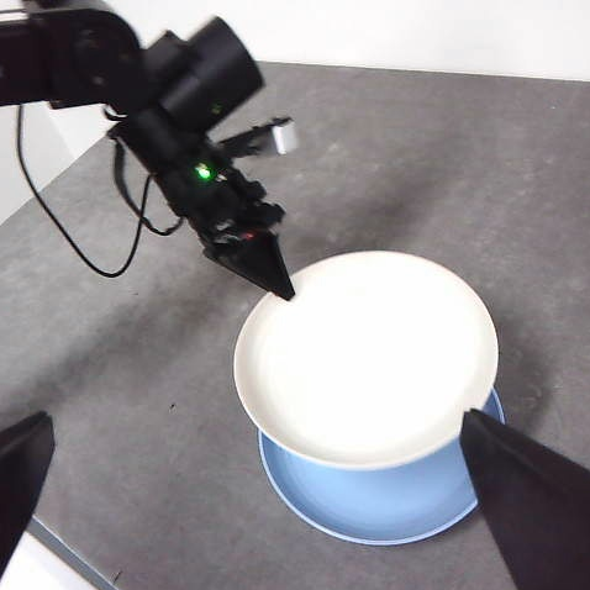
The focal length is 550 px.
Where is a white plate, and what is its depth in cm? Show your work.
Position in the image: (358, 373)
Opposite edges: (235, 360), (496, 360)
Span in the image = 496 - 235 = 261 px
Physical span ~ 19.8 cm
Distance from the camera = focal length * physical span / span in the image = 550 * 19.8 / 261 = 41.7 cm
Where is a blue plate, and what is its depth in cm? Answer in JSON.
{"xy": [407, 502], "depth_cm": 43.2}
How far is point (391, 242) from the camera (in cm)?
62.1
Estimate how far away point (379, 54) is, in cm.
85.8
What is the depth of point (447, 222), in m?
0.618
